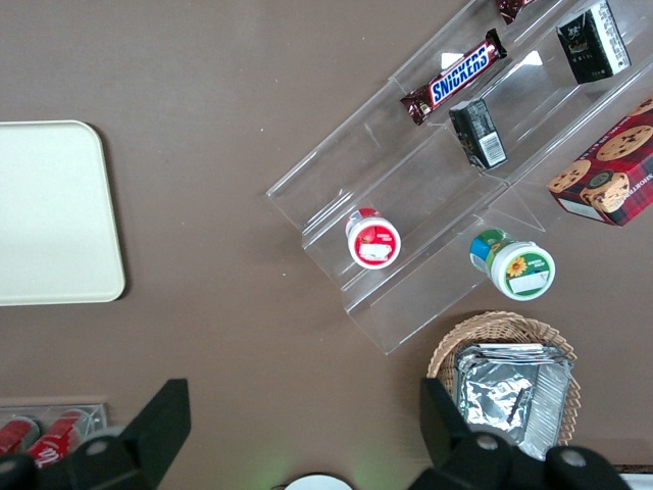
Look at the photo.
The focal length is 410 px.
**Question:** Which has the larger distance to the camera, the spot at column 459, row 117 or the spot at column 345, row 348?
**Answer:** spot at column 345, row 348

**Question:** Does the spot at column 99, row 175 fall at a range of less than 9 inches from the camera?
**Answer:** no

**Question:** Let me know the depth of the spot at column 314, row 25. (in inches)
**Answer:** 19.8

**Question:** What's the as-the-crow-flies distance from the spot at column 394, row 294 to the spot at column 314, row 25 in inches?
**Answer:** 14.2

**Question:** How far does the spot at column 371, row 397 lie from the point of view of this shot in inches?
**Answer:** 25.6

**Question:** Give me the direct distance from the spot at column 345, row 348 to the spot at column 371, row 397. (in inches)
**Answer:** 3.9

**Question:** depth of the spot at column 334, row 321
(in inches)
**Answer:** 24.1

